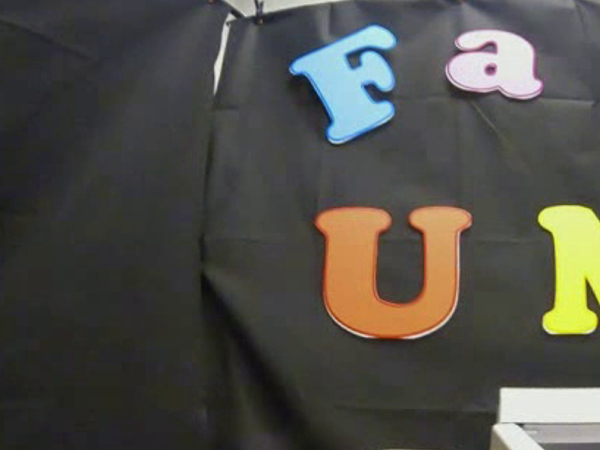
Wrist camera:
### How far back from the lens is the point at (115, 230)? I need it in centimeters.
81.4

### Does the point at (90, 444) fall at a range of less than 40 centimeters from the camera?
nope

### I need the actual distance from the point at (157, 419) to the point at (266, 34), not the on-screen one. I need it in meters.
1.124

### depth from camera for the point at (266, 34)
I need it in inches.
48.6

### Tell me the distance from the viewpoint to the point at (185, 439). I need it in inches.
31.9

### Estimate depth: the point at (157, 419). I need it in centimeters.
78.1

